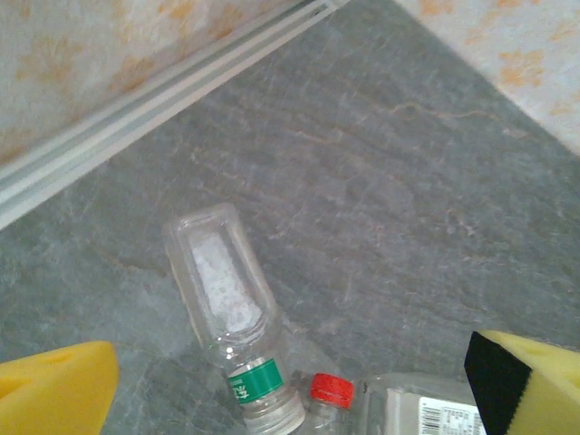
distance from camera to the spot at <416, 228>:
36 cm
farther item, the spot at <292, 262> vs the spot at <105, 92>:
The spot at <105, 92>
closer to camera (the spot at <473, 177> vs the spot at <465, 337>):
The spot at <465, 337>
the spot at <288, 342> distance from viewpoint:
29 cm
the spot at <180, 416> z-depth:
26 cm
